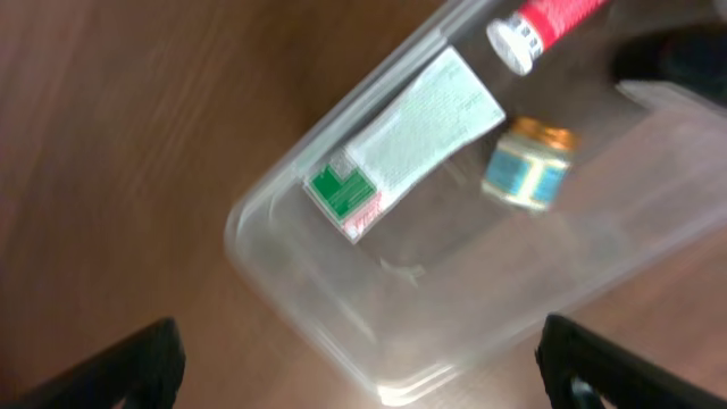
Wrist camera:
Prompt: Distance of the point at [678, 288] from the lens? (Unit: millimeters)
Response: 247 mm

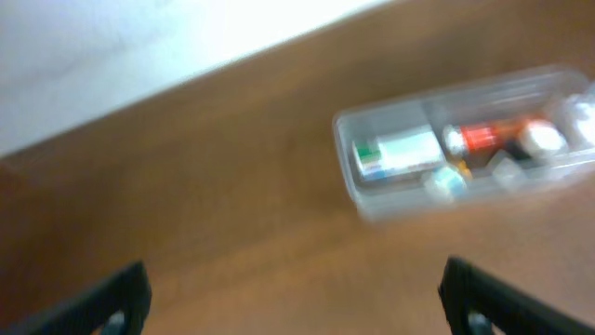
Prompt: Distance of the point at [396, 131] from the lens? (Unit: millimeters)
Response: 472 mm

